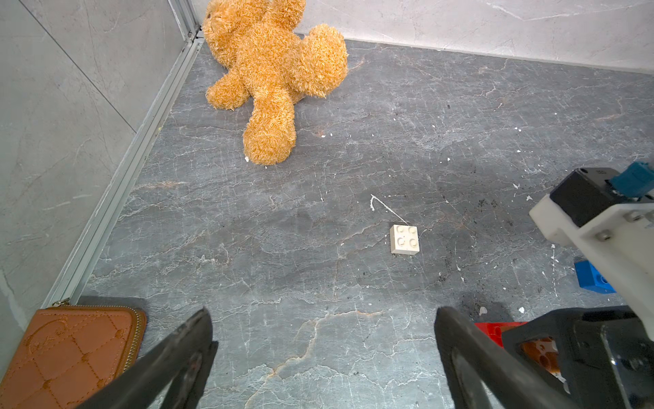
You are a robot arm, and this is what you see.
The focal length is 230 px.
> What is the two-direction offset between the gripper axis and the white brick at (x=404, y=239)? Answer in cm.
10.1 cm to the right / 9.3 cm down
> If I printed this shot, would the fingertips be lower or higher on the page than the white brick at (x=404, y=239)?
lower
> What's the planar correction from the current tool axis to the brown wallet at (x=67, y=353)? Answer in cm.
24.3 cm to the left / 13.2 cm down
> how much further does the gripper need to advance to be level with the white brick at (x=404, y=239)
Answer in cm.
approximately 17.8 cm
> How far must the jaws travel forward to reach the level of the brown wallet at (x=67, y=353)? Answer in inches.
approximately 2.6 in
